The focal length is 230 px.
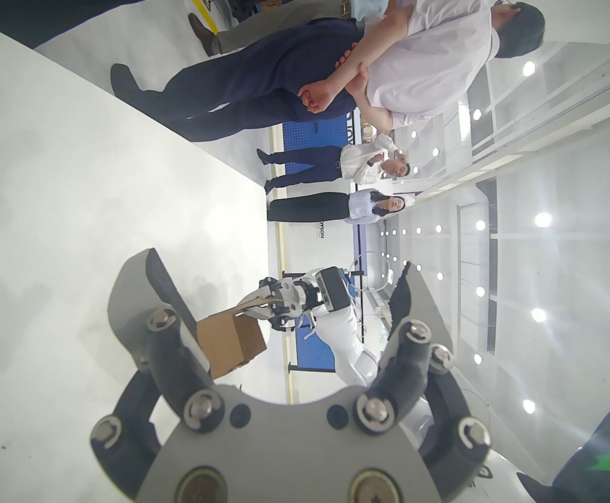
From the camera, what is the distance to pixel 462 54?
0.599m

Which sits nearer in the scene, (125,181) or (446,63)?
(125,181)

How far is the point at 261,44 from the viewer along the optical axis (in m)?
0.750

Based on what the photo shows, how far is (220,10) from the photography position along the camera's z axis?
1.733 meters

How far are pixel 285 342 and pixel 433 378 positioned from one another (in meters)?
3.448

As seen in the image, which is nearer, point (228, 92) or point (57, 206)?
point (57, 206)

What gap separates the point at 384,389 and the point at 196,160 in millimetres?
485

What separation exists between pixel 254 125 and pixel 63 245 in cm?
99.4

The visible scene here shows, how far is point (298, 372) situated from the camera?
349.9 cm

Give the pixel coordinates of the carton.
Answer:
(228, 340)

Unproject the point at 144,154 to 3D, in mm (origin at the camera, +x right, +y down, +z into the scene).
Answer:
(-207, -142, 312)

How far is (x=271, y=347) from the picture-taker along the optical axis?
2.748m

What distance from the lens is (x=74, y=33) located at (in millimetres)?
693

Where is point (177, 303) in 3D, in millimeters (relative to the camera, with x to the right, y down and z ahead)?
(-45, 19, 89)

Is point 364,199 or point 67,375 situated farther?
point 364,199

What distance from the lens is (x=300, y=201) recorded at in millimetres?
2531

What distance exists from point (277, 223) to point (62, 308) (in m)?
3.071

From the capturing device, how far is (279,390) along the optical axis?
2913 mm
